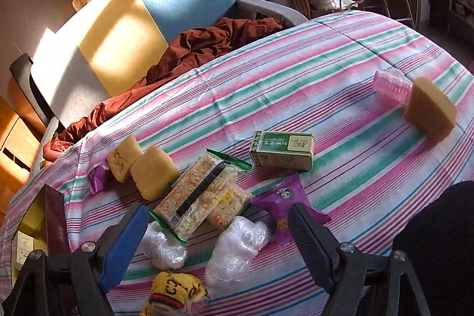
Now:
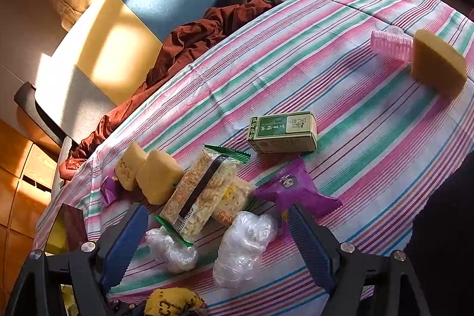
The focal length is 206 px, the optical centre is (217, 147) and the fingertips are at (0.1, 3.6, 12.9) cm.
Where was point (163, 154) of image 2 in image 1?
[161, 151]
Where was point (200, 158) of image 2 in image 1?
[203, 161]
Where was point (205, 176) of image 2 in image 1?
[206, 179]
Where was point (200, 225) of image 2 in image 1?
[195, 225]
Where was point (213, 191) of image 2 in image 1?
[212, 194]
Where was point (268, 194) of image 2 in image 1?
[266, 203]
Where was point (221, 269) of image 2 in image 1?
[215, 268]
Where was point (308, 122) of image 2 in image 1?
[309, 143]
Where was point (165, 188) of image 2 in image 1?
[161, 185]
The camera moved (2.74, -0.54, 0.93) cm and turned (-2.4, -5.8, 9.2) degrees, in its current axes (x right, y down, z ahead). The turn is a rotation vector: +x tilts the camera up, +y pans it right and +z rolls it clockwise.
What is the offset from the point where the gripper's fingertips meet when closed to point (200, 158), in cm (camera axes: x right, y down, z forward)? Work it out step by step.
Match in image 1: (203, 161)
Lens distortion: small
Without the rotation = (203, 161) rotated by (2.4, 5.8, -9.2) degrees = (226, 153)
Parallax in x = 226 − 200 = 26 px
Pixels from centre = 226 − 217 = 9 px
Depth = (focal length × move right − pixels from centre × move ahead) ÷ parallax = (206 × 2.74 − 9 × 0.93) ÷ 26 = (564.44 − 8.37) ÷ 26 = 556.07 ÷ 26 = 21.4 cm
Right of the camera = (x − centre x) × depth ÷ focal length = (200 − 217) × 21.4 ÷ 206 = -1.8 cm
Down from the camera = (y − centre y) × depth ÷ focal length = (158 − 147) × 21.4 ÷ 206 = 1.1 cm
Offset = (right, down, depth) − fingertips = (-1.8, 1.1, 21.4) − (0.1, 3.6, 12.9) = (-1.9, -2.5, 8.5) cm
Between the fingers? no
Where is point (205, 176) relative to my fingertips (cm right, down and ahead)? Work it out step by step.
Match in image 1: (206, 179)
Lens distortion: small
Without the rotation = (206, 179) rotated by (2.4, 5.8, -9.2) degrees = (231, 170)
Parallax in x = 231 − 205 = 26 px
Pixels from centre = 231 − 217 = 14 px
Depth = (focal length × move right − pixels from centre × move ahead) ÷ parallax = (206 × 2.74 − 14 × 0.93) ÷ 26 = (564.44 − 13.02) ÷ 26 = 551.42 ÷ 26 = 21.2 cm
Right of the camera = (x − centre x) × depth ÷ focal length = (205 − 217) × 21.2 ÷ 206 = -1.2 cm
Down from the camera = (y − centre y) × depth ÷ focal length = (176 − 147) × 21.2 ÷ 206 = 3.0 cm
Offset = (right, down, depth) − fingertips = (-1.2, 3.0, 21.2) − (0.1, 3.6, 12.9) = (-1.3, -0.6, 8.3) cm
Between the fingers? no
